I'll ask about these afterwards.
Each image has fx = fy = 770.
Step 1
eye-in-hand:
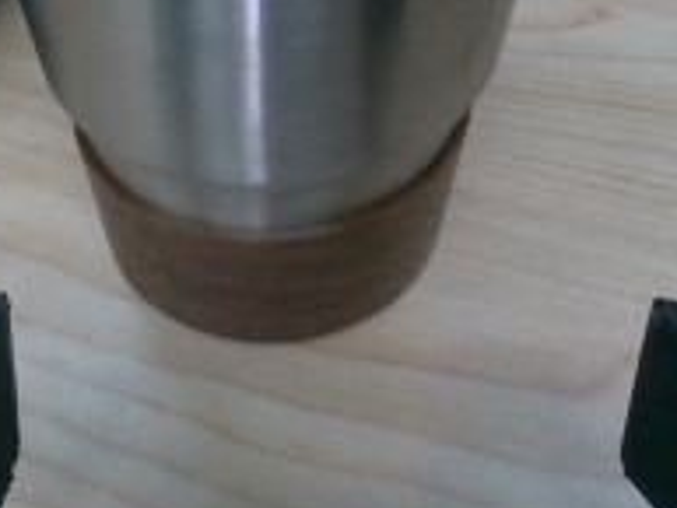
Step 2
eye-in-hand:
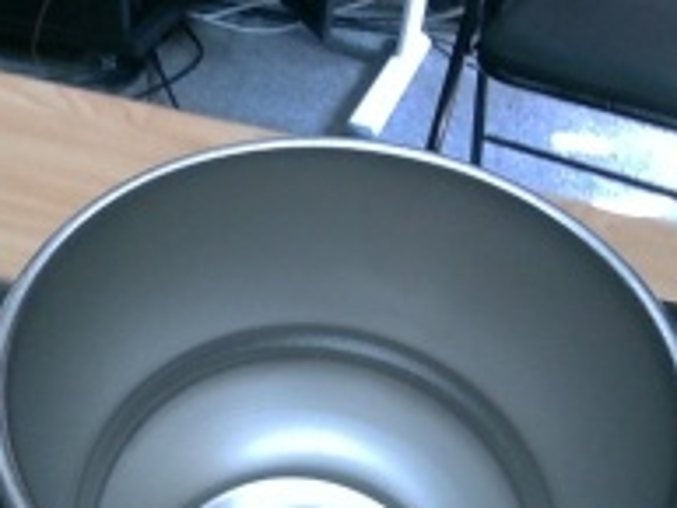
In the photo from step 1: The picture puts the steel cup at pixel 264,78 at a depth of 4 in.
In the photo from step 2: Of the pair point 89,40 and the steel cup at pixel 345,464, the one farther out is point 89,40.
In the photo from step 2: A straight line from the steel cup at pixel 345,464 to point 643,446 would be 2 in long.
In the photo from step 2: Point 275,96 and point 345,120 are 7 in apart.
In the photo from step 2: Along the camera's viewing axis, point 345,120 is 68 in out.
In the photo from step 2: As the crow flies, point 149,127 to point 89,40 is 52 in.
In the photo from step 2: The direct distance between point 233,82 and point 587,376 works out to 70 in.
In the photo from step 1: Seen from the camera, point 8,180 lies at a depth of 6 in.
